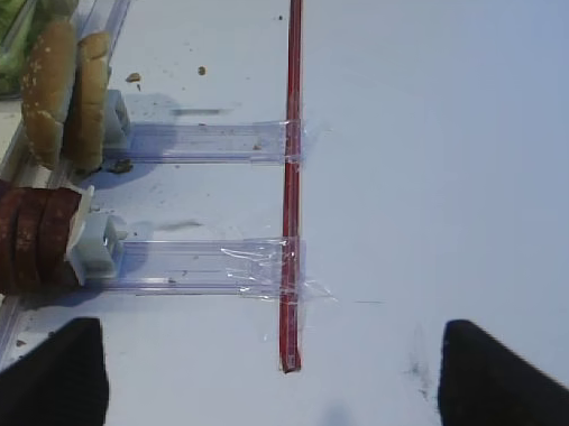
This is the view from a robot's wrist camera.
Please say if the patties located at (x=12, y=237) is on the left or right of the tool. Left
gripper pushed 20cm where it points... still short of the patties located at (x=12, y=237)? No
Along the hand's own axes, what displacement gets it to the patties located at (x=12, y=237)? 13.7cm to the left / 4.7cm down / 16.8cm forward
